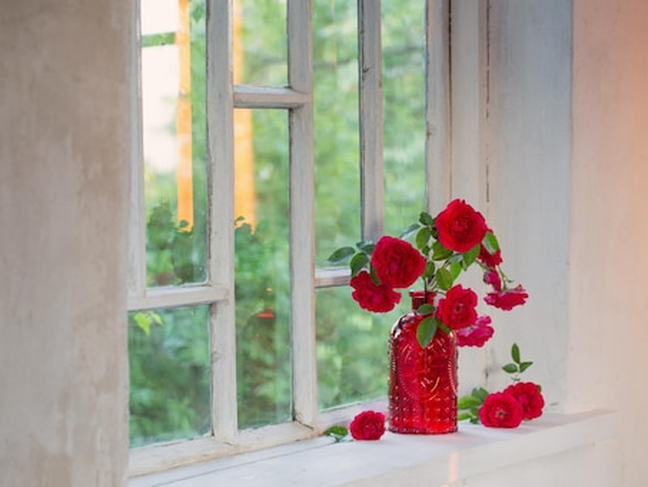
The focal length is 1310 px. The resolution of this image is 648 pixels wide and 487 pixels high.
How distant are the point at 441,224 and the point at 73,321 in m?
0.88

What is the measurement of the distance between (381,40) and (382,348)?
0.60m

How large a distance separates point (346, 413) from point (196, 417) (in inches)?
15.8

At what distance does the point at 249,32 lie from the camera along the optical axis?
227 centimetres

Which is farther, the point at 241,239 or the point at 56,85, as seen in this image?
the point at 241,239

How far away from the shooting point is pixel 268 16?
91.0 inches

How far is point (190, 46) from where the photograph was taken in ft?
7.08

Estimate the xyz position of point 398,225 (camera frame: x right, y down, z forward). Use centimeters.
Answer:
(15, -4, 261)

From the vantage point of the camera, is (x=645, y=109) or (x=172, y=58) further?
(x=645, y=109)

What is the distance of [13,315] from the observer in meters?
1.57

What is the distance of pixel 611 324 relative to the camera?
2.75m

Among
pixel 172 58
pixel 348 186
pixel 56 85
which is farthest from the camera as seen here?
pixel 348 186

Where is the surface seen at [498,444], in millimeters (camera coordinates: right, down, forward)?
(318, 367, 2399)

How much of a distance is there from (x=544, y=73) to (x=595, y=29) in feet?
0.47

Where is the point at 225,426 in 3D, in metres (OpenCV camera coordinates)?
(-0.17, 0.31, 2.22)

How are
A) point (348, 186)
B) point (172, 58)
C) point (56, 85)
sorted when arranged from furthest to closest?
point (348, 186)
point (172, 58)
point (56, 85)

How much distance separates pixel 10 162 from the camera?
1.56 metres

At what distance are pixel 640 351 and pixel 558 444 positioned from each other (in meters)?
0.41

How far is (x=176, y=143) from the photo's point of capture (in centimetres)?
214

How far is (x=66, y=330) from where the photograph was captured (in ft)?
5.36

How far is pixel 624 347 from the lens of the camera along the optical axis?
9.17ft

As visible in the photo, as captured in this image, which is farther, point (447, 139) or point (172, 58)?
point (447, 139)
